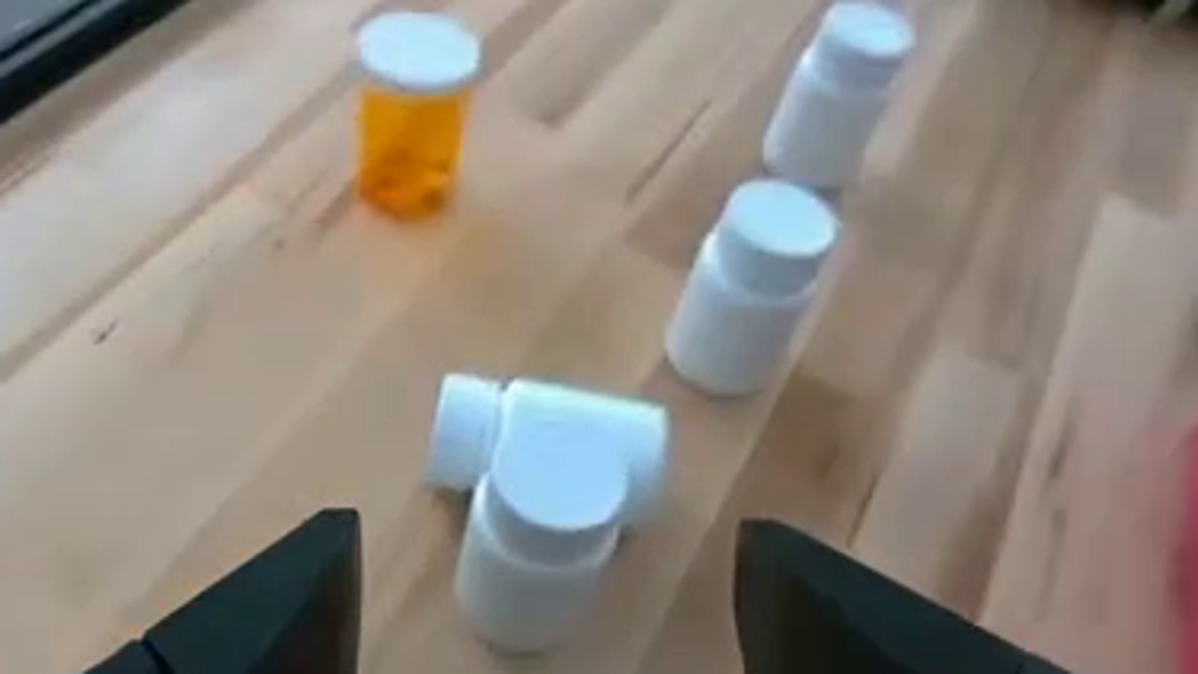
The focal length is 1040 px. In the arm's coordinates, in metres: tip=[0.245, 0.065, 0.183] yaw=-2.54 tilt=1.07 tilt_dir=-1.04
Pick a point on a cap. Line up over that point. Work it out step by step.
Cap: at (560, 461)
Spot straight below the gripper: below the picture
Gap right in the picture ~ 0.026 m
Gap up in the picture ~ 0.103 m
Picture right, in the arm's axes = (cos(yaw), sin(yaw)) = (cos(-2.54), sin(-2.54)) = (-0.824, -0.566)
Picture up, in the arm's axes = (-sin(yaw), cos(yaw)) = (0.566, -0.824)
Move = gap right * picture right + gap up * picture up = 0.026 * (-0.824, -0.566) + 0.103 * (0.566, -0.824) = (0.037, -0.100) m
Goal = tip + move = (0.245, 0.065) + (0.037, -0.100) = (0.282, -0.035) m
Length of the move = sqrt(0.037**2 + (-0.100)**2) = 0.107 m
Already lined up (within 0.02 m)? 0.107 >= 0.02, so no
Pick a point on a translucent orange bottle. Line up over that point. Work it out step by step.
Translucent orange bottle: at (416, 49)
Spot straight below the gripper: below the picture
Gap right in the picture ~ -0.017 m
Gap up in the picture ~ 0.279 m
Picture right, in the arm's axes = (cos(yaw), sin(yaw)) = (cos(-2.54), sin(-2.54)) = (-0.824, -0.566)
Picture up, in the arm's axes = (-sin(yaw), cos(yaw)) = (0.566, -0.824)
Move = gap right * picture right + gap up * picture up = -0.017 * (-0.824, -0.566) + 0.279 * (0.566, -0.824) = (0.172, -0.220) m
Goal = tip + move = (0.245, 0.065) + (0.172, -0.220) = (0.417, -0.155) m
Length of the move = sqrt(0.172**2 + (-0.220)**2) = 0.279 m
Already lined up (within 0.02 m)? 0.279 >= 0.02, so no
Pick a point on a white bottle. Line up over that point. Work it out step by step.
White bottle: at (771, 237)
Spot straight below the gripper: below the picture
Gap right in the picture ~ 0.097 m
Gap up in the picture ~ 0.192 m
Picture right, in the arm's axes = (cos(yaw), sin(yaw)) = (cos(-2.54), sin(-2.54)) = (-0.824, -0.566)
Picture up, in the arm's axes = (-sin(yaw), cos(yaw)) = (0.566, -0.824)
Move = gap right * picture right + gap up * picture up = 0.097 * (-0.824, -0.566) + 0.192 * (0.566, -0.824) = (0.029, -0.213) m
Goal = tip + move = (0.245, 0.065) + (0.029, -0.213) = (0.274, -0.148) m
Length of the move = sqrt(0.029**2 + (-0.213)**2) = 0.215 m
Already lined up (within 0.02 m)? 0.215 >= 0.02, so no
